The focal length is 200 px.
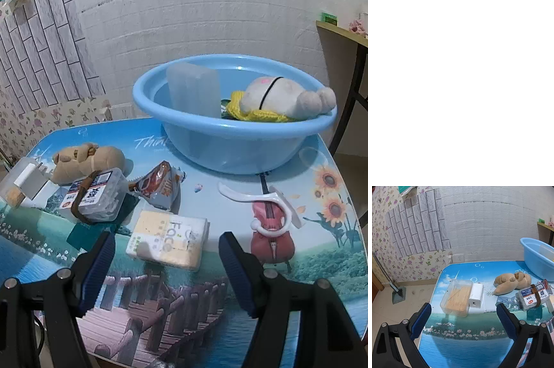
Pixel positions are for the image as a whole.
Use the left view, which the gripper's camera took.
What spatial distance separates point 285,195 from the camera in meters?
0.201

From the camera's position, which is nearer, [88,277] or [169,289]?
[88,277]

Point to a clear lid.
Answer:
[192, 88]

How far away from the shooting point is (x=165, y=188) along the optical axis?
0.191m

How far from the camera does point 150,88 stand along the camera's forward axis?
0.234m

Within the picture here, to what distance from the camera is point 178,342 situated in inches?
4.64

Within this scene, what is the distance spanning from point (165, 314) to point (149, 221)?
8.3 cm

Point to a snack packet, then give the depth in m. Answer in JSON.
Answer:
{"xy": [160, 187], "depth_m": 0.193}

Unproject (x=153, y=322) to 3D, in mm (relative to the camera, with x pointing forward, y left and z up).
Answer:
(130, 22, -113)

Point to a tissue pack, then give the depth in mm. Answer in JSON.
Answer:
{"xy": [169, 239], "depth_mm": 158}

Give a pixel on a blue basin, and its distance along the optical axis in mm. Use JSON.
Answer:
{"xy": [233, 146], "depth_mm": 173}

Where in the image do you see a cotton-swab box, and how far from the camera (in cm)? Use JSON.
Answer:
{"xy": [97, 195], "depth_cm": 16.7}

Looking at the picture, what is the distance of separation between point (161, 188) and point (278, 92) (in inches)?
5.95

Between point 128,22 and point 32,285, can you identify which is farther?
point 128,22

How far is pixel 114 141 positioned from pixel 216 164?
0.185 m

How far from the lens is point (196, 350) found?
112mm

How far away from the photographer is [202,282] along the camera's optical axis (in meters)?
0.152

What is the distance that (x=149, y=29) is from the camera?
0.527 m

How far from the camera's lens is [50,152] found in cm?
31.8

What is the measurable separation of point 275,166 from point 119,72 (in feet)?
2.371

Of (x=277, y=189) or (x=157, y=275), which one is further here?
(x=277, y=189)

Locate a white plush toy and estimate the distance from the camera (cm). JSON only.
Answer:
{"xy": [281, 95], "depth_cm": 15.8}

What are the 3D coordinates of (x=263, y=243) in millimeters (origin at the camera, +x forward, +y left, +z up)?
(169, -76, -55)
